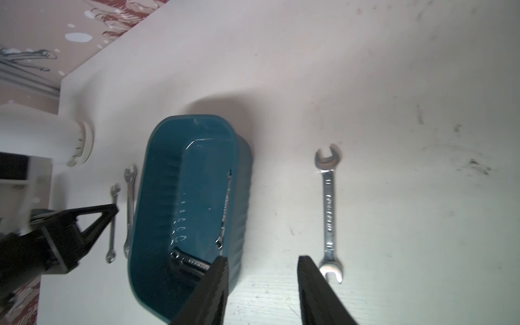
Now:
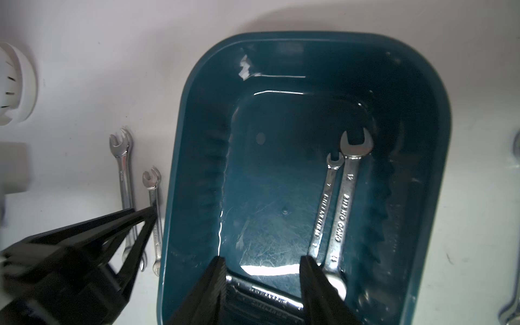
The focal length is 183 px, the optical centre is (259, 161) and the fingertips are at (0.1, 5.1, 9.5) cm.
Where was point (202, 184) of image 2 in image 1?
[160, 191]
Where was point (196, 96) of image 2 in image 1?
[154, 145]
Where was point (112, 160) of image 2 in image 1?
[125, 184]
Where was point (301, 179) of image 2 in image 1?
[216, 188]
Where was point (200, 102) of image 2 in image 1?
[157, 148]
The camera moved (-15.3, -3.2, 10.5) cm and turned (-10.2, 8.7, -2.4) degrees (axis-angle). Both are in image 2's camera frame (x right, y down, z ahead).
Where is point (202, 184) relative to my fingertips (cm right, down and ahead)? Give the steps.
Match in image 1: (160, 191)
Lens distortion: small
Without the rotation = (160, 191) rotated by (10.2, -8.7, 2.4) degrees = (121, 154)
Disparity in x = 121 - 202 = -81 px
Pixels from centre = 121 - 259 = -138 px
Depth = (focal length * move right - pixels from centre * move ahead) / disparity = (183 * (-15.3) - (-138) * 10.5) / (-81) = (-2799.9 - (-1449)) / (-81) = -1350.9 / (-81) = 16.7 cm
Right of the camera = (x - centre x) * depth / focal length = (202 - 259) * 16.7 / 183 = -5.2 cm
Down from the camera = (y - centre y) * depth / focal length = (184 - 161) * 16.7 / 183 = 2.1 cm
From the fingertips = (right, down, depth) - fingertips = (-5.2, 2.1, 16.7) - (0.1, 5.1, 9.5) = (-5.3, -3.0, 7.2) cm
Between the fingers? no
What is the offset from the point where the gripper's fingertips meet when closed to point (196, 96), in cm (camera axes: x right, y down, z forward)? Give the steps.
Match in image 1: (154, 145)
Lens distortion: small
Without the rotation = (154, 145) rotated by (10.2, -8.7, 2.4) degrees = (110, 102)
Disparity in x = 110 - 196 = -86 px
Pixels from centre = 110 - 259 = -149 px
Depth = (focal length * move right - pixels from centre * move ahead) / disparity = (183 * (-15.3) - (-149) * 10.5) / (-86) = (-2799.9 - (-1564.5)) / (-86) = -1235.4 / (-86) = 14.4 cm
Right of the camera ~ -5.0 cm
Down from the camera ~ -4.8 cm
From the fingertips = (right, down, depth) - fingertips = (-5.0, -4.8, 14.4) - (0.1, 5.1, 9.5) = (-5.1, -9.9, 4.9) cm
Between the fingers? no
